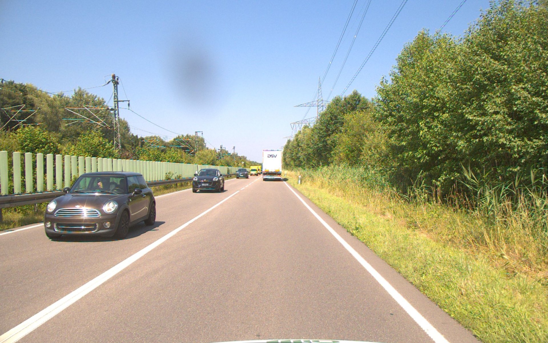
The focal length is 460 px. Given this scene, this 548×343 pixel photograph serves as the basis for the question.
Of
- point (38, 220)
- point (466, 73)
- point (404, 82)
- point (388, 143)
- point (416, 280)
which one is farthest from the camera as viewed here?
point (388, 143)

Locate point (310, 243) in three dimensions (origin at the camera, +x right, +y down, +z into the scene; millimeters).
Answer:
(681, 1503, 9698)

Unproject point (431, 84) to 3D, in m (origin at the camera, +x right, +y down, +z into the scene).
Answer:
(6.04, -3.16, 18.25)

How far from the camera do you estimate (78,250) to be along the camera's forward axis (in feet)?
28.6

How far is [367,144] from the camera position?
29962 millimetres

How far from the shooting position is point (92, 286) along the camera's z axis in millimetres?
6061

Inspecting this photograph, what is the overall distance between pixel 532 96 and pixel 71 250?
10642mm

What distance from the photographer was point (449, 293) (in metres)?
5.55

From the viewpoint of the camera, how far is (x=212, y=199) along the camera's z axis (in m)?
23.8

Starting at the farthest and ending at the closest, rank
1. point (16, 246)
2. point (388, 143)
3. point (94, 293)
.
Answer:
point (388, 143) → point (16, 246) → point (94, 293)

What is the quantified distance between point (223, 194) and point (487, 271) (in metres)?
22.1

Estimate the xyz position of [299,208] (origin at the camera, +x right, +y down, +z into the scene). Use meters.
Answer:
(0.86, 1.53, 18.66)

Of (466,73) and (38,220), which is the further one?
(466,73)

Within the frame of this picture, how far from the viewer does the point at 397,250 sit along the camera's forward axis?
826 centimetres

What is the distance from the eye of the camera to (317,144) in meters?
56.3

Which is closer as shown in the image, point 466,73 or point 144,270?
point 144,270

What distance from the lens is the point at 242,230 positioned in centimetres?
1174

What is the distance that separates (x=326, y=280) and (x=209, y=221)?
774 centimetres

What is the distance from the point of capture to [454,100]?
656 inches

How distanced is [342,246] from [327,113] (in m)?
41.1

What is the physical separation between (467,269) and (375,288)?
1789mm

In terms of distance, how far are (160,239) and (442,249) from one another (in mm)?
5875

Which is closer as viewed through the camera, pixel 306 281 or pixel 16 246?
pixel 306 281
